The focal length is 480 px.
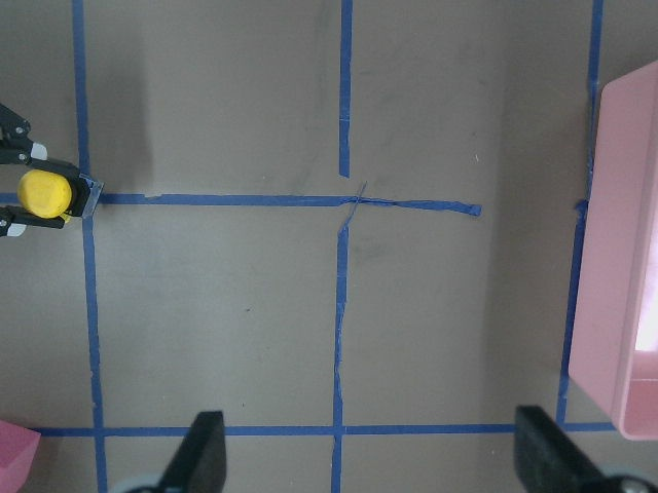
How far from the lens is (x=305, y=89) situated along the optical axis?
44.1 cm

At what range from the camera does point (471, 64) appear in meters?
0.444

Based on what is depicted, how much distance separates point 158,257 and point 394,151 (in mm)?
247

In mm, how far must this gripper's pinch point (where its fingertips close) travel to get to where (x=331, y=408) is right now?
348

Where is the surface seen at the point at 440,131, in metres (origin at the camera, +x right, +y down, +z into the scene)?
(0.105, -0.110, 0.453)

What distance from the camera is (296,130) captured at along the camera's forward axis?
1.465 feet

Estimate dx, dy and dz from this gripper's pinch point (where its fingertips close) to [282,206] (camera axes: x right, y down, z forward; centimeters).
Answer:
(-5.8, -9.7, 29.7)

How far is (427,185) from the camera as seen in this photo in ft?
1.509

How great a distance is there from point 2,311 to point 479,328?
471 millimetres

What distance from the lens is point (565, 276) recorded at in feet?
1.579

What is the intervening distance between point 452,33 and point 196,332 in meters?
0.374

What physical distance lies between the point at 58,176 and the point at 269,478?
357mm

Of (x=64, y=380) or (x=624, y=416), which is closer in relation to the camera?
(x=624, y=416)

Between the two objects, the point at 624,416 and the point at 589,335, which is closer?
the point at 624,416

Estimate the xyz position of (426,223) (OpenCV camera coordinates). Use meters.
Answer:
(0.094, -0.024, 0.466)

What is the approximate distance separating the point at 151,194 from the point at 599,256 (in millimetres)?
422

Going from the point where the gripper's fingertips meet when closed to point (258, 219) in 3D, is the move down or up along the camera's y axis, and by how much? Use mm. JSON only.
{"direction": "up", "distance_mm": 86}

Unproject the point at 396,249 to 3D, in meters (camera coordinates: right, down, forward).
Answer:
(0.065, 0.001, 0.468)

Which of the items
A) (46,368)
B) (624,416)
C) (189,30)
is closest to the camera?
(624,416)

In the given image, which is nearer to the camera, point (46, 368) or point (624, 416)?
point (624, 416)

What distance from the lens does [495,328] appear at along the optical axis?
19.14 inches

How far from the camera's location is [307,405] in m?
0.490

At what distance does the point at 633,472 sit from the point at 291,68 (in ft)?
1.836

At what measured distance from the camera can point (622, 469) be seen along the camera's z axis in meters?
0.520

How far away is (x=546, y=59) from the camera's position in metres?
0.446

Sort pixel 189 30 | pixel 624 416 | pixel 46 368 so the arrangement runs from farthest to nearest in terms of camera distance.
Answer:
pixel 46 368
pixel 189 30
pixel 624 416

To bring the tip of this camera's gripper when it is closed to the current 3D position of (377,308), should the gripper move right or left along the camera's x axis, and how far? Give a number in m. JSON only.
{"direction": "right", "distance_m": 0.035}
